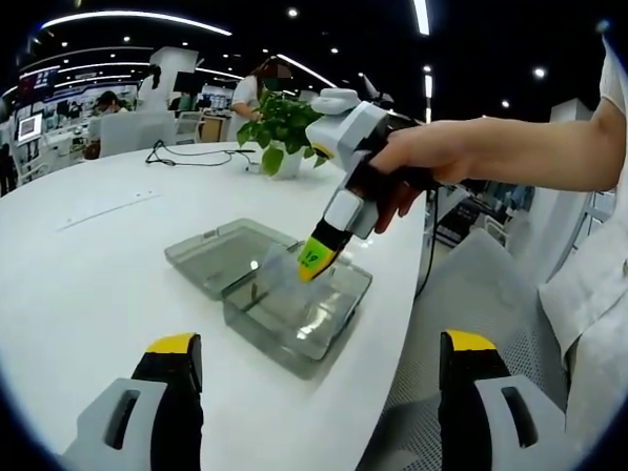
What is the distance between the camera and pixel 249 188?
0.59 meters

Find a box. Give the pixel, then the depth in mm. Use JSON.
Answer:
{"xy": [294, 327], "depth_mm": 238}

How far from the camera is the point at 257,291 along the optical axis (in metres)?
0.26

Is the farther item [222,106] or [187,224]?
[222,106]

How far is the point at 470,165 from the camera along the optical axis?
0.530ft

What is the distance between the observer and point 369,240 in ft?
1.61

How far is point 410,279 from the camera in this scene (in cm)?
38.9

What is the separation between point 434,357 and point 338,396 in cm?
13.2

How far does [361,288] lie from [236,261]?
6.78 inches

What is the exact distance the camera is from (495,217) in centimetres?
214.1

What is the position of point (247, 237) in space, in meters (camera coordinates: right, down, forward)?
(-0.104, 0.002, 0.337)

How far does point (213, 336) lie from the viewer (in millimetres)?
196

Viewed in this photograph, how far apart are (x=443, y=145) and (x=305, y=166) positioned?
0.92m

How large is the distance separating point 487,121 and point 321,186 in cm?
66.0

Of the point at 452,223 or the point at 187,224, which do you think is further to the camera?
the point at 452,223

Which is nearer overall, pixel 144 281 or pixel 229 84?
pixel 144 281

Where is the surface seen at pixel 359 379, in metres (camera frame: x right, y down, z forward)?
(0.047, 0.150, 0.194)

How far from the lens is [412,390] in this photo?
7.26 inches
